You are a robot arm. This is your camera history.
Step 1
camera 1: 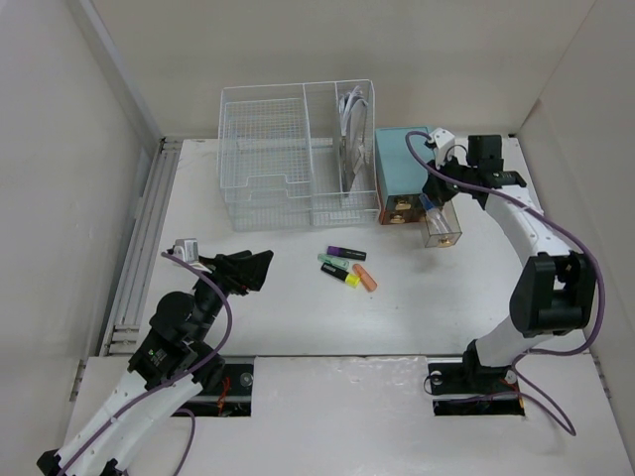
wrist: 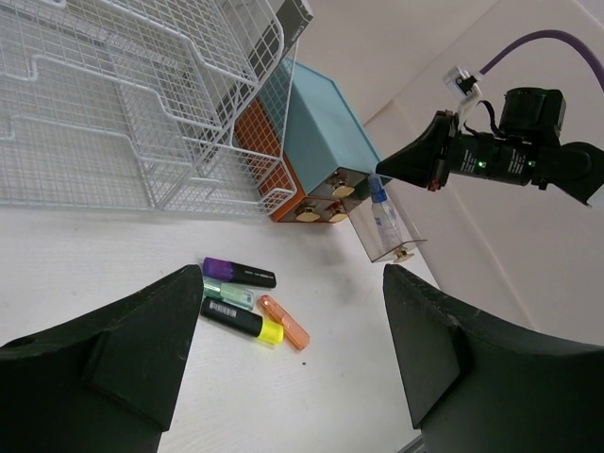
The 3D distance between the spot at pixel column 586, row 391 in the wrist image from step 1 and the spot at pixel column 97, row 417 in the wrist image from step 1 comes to 0.086 m.
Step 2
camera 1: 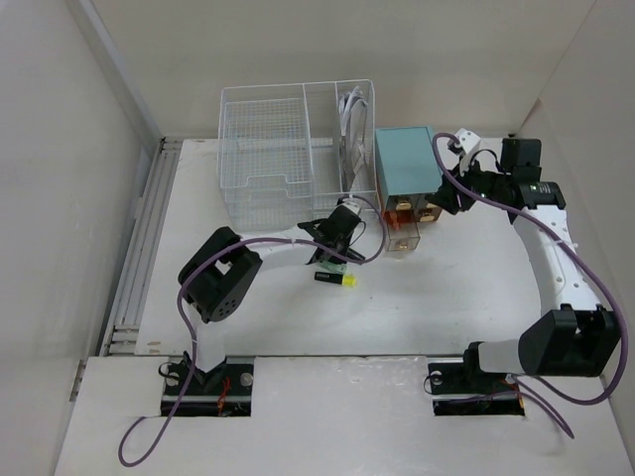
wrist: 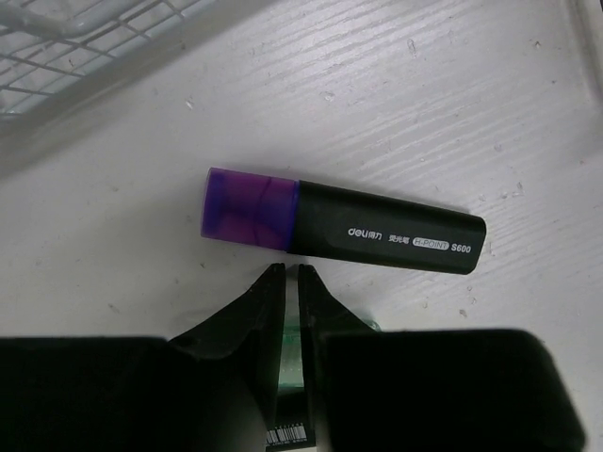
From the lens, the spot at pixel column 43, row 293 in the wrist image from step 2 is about 0.151 m away.
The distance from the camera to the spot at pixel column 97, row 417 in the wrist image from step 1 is 0.076 m.
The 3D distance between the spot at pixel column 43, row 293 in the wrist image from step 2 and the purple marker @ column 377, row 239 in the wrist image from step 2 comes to 0.137 m.
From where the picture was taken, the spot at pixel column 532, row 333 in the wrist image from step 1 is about 0.078 m away.
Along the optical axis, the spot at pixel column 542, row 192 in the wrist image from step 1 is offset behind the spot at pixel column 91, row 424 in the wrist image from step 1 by 0.688 m.
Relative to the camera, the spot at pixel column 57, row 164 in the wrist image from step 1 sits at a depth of 0.388 m.
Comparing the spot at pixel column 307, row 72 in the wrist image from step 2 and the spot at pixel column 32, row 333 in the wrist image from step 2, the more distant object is the spot at pixel column 32, row 333 in the wrist image from step 2.
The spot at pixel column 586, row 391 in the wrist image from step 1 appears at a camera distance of 0.046 m.
